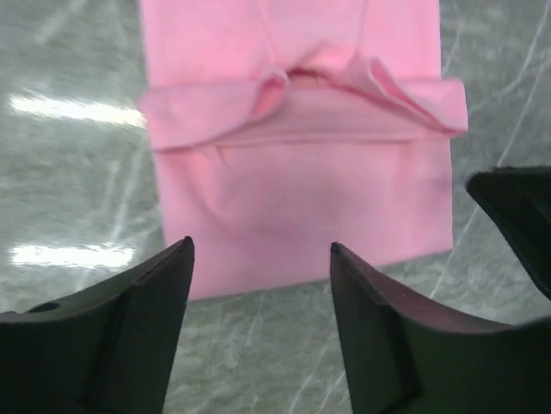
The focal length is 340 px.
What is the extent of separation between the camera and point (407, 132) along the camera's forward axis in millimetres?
265

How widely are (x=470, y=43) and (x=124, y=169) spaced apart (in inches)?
11.80

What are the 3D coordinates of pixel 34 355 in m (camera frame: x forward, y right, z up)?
(0.051, -0.037, -0.022)

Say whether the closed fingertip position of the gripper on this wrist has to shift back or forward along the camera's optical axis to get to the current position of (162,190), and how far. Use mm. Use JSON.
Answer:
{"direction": "forward", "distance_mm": 79}

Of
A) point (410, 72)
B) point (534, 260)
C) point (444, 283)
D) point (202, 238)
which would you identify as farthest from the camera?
point (444, 283)

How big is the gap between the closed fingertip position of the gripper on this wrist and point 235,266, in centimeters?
11.6

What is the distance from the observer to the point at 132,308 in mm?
82

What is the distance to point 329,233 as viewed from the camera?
0.28 meters

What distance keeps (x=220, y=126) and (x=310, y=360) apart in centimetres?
21.2

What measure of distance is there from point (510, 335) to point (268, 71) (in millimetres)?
226

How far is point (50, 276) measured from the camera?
0.755ft

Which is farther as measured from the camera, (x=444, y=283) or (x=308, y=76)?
(x=444, y=283)

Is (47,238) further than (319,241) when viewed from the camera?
No

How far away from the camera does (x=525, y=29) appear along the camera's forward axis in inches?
11.72

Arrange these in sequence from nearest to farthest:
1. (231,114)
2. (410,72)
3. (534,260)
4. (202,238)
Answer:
(534,260) → (231,114) → (202,238) → (410,72)

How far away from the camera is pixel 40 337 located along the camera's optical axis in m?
0.05

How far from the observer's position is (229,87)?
0.22 metres

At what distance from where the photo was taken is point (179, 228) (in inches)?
9.43

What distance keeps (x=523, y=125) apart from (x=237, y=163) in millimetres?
274

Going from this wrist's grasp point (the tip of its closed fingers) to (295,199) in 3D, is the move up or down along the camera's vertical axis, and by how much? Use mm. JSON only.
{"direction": "up", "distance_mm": 25}

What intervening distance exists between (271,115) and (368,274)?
0.16 meters

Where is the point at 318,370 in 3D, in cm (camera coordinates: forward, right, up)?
(29.8, 3.9, -14.3)

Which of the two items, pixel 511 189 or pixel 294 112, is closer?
pixel 511 189

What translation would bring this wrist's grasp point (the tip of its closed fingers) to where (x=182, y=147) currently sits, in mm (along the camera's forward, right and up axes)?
(75, -55, 58)

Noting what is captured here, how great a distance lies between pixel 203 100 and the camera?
22.2 centimetres

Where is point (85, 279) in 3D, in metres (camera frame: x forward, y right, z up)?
(0.237, -0.133, -0.050)

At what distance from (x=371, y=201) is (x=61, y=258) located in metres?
0.24
